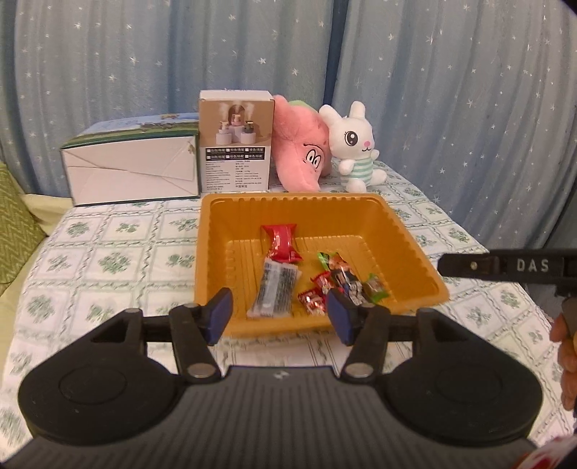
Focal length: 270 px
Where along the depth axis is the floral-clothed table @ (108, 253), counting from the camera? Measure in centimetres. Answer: 33.6 cm
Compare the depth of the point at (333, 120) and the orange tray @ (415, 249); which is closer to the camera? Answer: The orange tray @ (415, 249)
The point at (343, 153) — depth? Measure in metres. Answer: 0.497 m
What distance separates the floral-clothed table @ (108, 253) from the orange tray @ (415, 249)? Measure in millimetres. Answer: 423 mm
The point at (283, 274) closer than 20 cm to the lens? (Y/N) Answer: N
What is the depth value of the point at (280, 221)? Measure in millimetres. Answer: 386 mm
